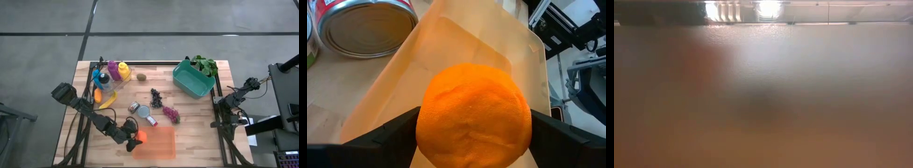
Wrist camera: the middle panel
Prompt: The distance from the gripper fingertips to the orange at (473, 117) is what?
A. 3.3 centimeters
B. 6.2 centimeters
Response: A

